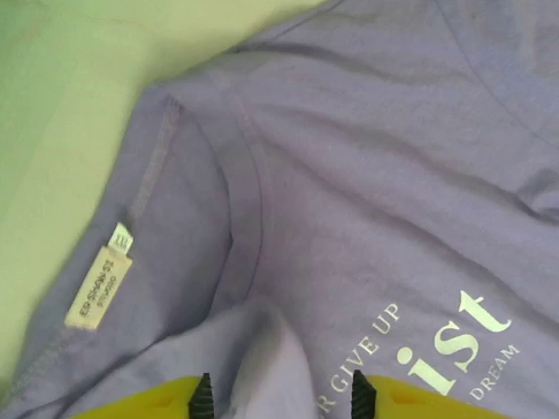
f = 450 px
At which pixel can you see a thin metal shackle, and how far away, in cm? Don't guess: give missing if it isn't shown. missing
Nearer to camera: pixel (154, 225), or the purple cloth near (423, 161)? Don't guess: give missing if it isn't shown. Pixel (154, 225) is in front.
